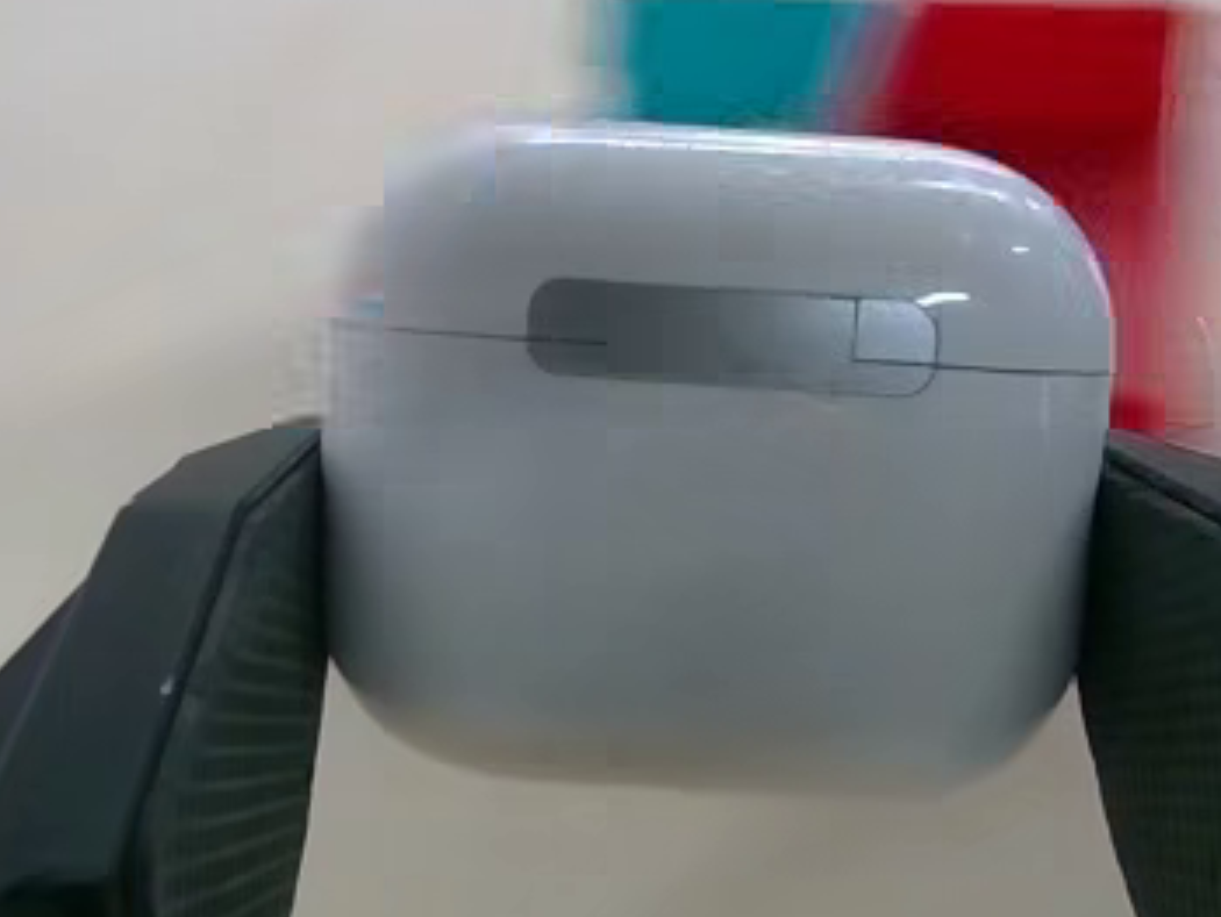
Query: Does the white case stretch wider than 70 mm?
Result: No.
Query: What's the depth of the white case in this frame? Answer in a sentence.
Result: Relative to the camera, the white case sits at a depth of 87 mm.
